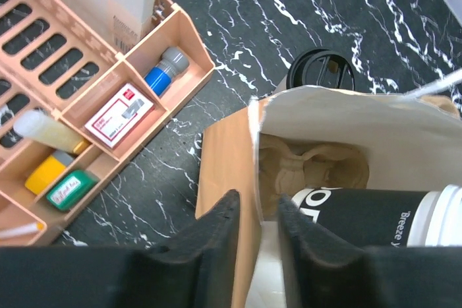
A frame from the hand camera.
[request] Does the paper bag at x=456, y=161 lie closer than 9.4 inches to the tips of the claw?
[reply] Yes
